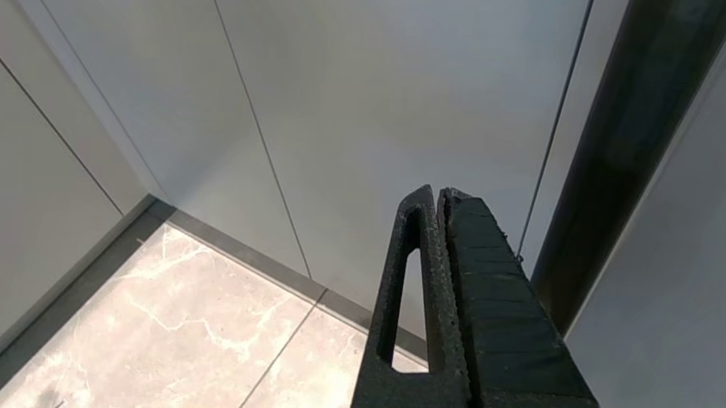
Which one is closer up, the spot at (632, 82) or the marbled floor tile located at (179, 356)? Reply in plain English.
Of the spot at (632, 82) and the marbled floor tile located at (179, 356), nearest the camera position is the spot at (632, 82).
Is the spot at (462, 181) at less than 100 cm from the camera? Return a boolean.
True
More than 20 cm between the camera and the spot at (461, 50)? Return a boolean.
True
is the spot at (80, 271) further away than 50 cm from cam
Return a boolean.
True
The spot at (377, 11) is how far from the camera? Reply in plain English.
The distance from the camera to the spot at (377, 11) is 38.3 cm.
